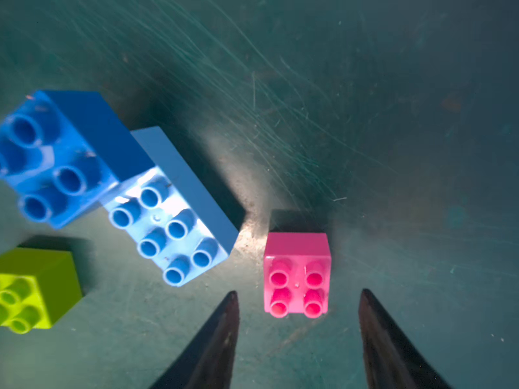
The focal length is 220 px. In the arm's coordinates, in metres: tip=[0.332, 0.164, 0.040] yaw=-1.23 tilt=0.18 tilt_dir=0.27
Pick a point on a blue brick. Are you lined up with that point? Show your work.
Blue brick: at (68, 148)
Going straight down, the gripper lands at: (303, 299)
Gap right in the picture ≈ -0.077 m
Gap up in the picture ≈ 0.068 m
Picture right, in the arm's axes = (cos(yaw), sin(yaw)) = (cos(-1.23), sin(-1.23)) = (0.334, -0.942)
Picture up, in the arm's axes = (-sin(yaw), cos(yaw)) = (0.942, 0.334)
Move = gap right × picture right + gap up × picture up = -0.077 × (0.334, -0.942) + 0.068 × (0.942, 0.334) = (0.038, 0.095) m
Goal = tip + move = (0.332, 0.164) + (0.038, 0.095) = (0.370, 0.259) m
Length of the move = √(0.038² + 0.095²) = 0.102 m
Lined up (within 0.02 m)? 0.102 ≥ 0.02, so no
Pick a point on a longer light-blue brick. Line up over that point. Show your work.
Longer light-blue brick: at (181, 208)
Going straight down, the gripper lands at: (303, 299)
Gap right in the picture ≈ -0.053 m
Gap up in the picture ≈ 0.041 m
Picture right, in the arm's axes = (cos(yaw), sin(yaw)) = (cos(-1.23), sin(-1.23)) = (0.334, -0.942)
Picture up, in the arm's axes = (-sin(yaw), cos(yaw)) = (0.942, 0.334)
Move = gap right × picture right + gap up × picture up = -0.053 × (0.334, -0.942) + 0.041 × (0.942, 0.334) = (0.021, 0.064) m
Goal = tip + move = (0.332, 0.164) + (0.021, 0.064) = (0.353, 0.228) m
Length of the move = √(0.021² + 0.064²) = 0.067 m
Lined up already (within 0.02 m)? 0.067 ≥ 0.02, so no
